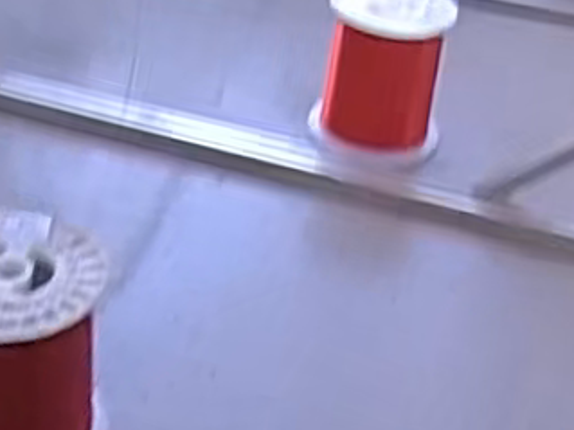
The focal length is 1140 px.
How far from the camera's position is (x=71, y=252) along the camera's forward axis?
1.158 meters

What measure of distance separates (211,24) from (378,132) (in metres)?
0.438

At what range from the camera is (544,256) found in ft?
5.525

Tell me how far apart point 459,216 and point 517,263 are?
0.409 feet

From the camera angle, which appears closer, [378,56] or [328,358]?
[328,358]

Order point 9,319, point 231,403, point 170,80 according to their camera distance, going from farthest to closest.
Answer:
point 170,80
point 231,403
point 9,319

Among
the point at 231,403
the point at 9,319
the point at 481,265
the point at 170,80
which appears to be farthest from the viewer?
the point at 170,80

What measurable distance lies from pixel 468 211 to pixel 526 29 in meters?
0.289

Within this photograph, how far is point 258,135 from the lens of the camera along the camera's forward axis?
5.948 ft

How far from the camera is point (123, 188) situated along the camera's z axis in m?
1.651

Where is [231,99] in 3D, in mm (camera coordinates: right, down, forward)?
(-93, -191, 1892)

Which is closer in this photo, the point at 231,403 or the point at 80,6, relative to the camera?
the point at 231,403

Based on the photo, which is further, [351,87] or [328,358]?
[351,87]

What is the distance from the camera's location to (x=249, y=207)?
167.8cm

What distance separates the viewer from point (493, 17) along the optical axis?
1.741 m

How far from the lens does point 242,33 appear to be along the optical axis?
204.9 centimetres

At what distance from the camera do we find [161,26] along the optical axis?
6.708ft

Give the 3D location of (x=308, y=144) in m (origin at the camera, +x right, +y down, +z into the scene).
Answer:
(0.034, -0.111, 1.810)

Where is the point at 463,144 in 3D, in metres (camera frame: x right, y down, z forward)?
(0.275, -0.111, 1.816)

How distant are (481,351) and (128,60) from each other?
0.809 metres

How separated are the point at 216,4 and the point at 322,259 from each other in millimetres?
685

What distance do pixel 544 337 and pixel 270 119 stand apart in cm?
56.4

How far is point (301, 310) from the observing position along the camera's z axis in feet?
5.063
